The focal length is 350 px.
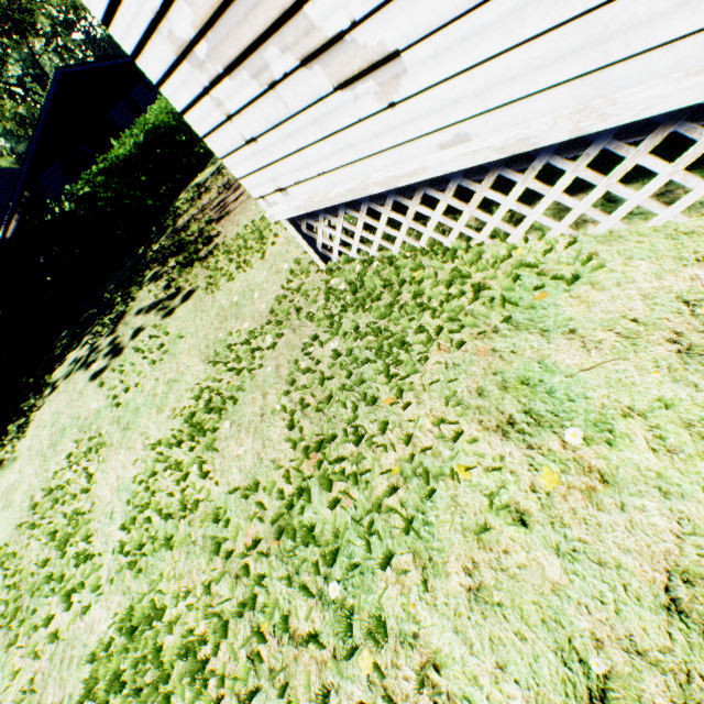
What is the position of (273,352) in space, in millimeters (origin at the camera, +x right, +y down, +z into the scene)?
(-879, 6, 3934)

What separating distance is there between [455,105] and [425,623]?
2.83 m

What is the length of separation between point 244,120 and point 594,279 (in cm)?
295

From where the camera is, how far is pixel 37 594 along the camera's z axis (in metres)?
3.79

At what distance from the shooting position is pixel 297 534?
2.32 m

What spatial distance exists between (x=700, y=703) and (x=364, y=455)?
1.69 m

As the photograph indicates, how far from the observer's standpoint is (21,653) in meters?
3.48

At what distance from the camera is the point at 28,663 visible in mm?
3365

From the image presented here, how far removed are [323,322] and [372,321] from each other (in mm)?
719

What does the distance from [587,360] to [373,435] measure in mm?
1390

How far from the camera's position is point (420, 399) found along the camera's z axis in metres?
2.47

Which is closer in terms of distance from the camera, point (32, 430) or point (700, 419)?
point (700, 419)

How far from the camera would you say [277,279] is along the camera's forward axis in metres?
5.00

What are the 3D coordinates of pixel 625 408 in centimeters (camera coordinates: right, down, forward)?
(140, 29, 180)

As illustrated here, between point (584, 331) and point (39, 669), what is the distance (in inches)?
212

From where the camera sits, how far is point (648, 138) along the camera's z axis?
1.92 m

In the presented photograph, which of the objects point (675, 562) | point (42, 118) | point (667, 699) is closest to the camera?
point (667, 699)

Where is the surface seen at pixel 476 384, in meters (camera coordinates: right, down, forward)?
(0.82, 0.21, 2.31)

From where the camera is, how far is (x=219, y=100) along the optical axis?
2875 millimetres

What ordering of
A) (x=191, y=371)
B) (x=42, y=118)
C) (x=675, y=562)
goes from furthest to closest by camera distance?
(x=42, y=118)
(x=191, y=371)
(x=675, y=562)

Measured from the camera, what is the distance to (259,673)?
194cm

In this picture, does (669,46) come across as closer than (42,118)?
Yes

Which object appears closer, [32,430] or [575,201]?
[575,201]
